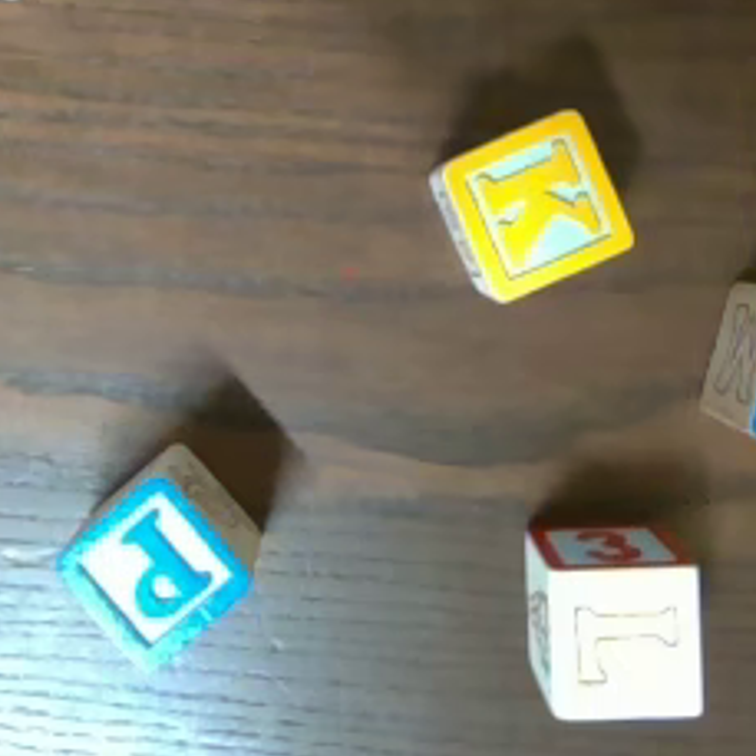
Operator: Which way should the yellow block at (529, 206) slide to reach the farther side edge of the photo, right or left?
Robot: Left
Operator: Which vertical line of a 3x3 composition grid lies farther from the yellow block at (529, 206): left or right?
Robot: Left
